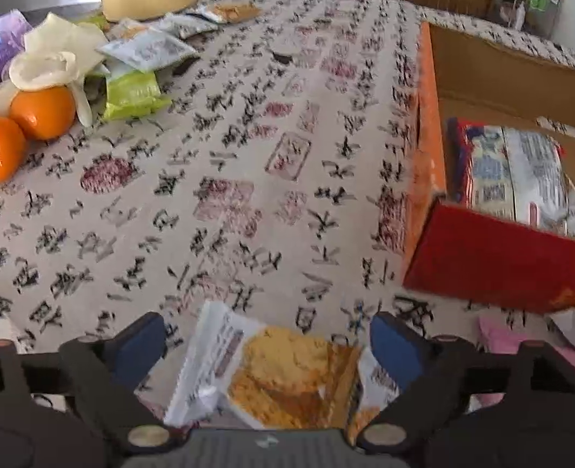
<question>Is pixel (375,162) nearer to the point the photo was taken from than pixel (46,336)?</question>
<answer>No</answer>
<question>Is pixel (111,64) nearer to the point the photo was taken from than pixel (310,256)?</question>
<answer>No</answer>
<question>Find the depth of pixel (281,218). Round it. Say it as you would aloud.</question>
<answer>Twenty-four centimetres</answer>
